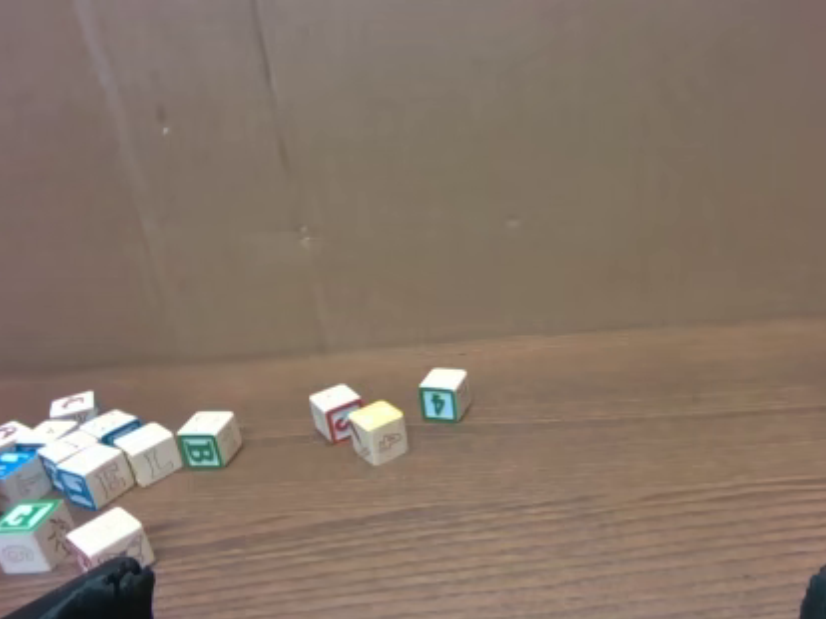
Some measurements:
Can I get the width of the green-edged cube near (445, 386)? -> About 4.0 cm across.
